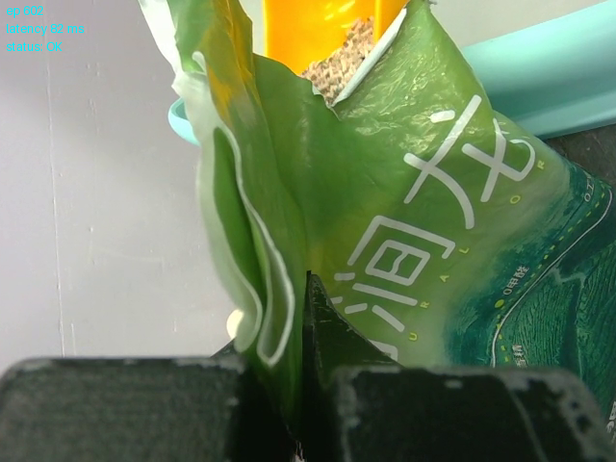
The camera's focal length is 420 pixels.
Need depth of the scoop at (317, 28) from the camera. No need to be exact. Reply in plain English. The estimated depth of the scoop at (317, 28) from the camera is 17 centimeters.
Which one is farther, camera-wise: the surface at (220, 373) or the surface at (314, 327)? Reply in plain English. Looking at the surface at (220, 373) and the surface at (314, 327), the one further back is the surface at (314, 327).
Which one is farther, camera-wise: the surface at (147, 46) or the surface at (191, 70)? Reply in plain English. Between the surface at (147, 46) and the surface at (191, 70), the one lying at greater depth is the surface at (147, 46).
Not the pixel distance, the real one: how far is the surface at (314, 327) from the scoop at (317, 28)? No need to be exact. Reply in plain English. The actual distance between the surface at (314, 327) and the scoop at (317, 28) is close to 13 centimeters.
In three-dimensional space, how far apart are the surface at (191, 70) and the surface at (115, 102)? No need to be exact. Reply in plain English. A string stretched from the surface at (191, 70) to the surface at (115, 102) would measure 57 centimeters.
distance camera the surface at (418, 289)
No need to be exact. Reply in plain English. The estimated depth of the surface at (418, 289) from the camera is 15 centimeters.
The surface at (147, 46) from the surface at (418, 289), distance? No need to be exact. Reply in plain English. The distance from the surface at (147, 46) to the surface at (418, 289) is 63 centimeters.
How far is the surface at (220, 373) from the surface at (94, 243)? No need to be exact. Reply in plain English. distance from the surface at (220, 373) to the surface at (94, 243) is roughly 56 centimeters
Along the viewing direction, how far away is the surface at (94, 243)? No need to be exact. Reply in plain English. Relative to the camera, the surface at (94, 243) sits at a depth of 52 centimeters.
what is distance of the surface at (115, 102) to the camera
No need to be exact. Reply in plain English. From where the picture was taken, the surface at (115, 102) is about 58 centimeters away.
